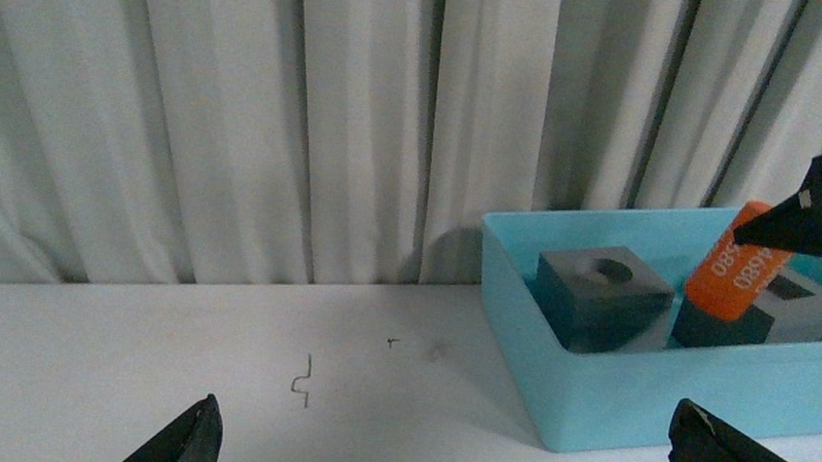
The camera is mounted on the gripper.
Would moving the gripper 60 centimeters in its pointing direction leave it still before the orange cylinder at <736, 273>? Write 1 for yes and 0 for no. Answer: 0
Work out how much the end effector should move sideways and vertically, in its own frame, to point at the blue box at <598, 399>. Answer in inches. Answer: right 5.7 inches, down 7.6 inches
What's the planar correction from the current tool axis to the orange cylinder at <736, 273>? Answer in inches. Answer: right 10.3 inches, down 5.2 inches
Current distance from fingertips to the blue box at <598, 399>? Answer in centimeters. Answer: 32.8 centimeters
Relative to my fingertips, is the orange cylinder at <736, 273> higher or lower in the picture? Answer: higher
